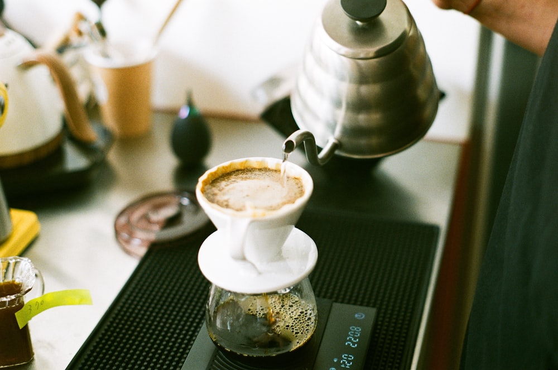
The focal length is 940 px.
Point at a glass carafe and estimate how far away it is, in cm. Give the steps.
Position in the image: (262, 320)
Edge pixels: (206, 324), (316, 315)
Size in the image = sqrt((316 - 206)**2 + (324 - 315)**2) = 110 px
Actual size ~ 10.7 cm
Distance from the camera = focal length * actual size / size in the image = 940 * 10.7 / 110 = 91.4 cm
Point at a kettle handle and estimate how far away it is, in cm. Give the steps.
Position in the image: (66, 92)
Edge pixels: (38, 49), (92, 141)
Size in the image = sqrt((92 - 38)**2 + (141 - 49)**2) = 107 px
Actual size ~ 13.4 cm
Distance from the camera = focal length * actual size / size in the image = 940 * 13.4 / 107 = 117.7 cm
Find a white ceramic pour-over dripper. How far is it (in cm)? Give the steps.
Position in the image: (256, 238)
Edge pixels: (254, 158), (257, 292)
Size in the image = sqrt((257 - 254)**2 + (292 - 158)**2) = 134 px
Actual size ~ 12.2 cm
Distance from the camera = focal length * actual size / size in the image = 940 * 12.2 / 134 = 85.6 cm
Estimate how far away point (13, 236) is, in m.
1.14
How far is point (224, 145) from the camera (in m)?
1.39
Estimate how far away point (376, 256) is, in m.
1.12
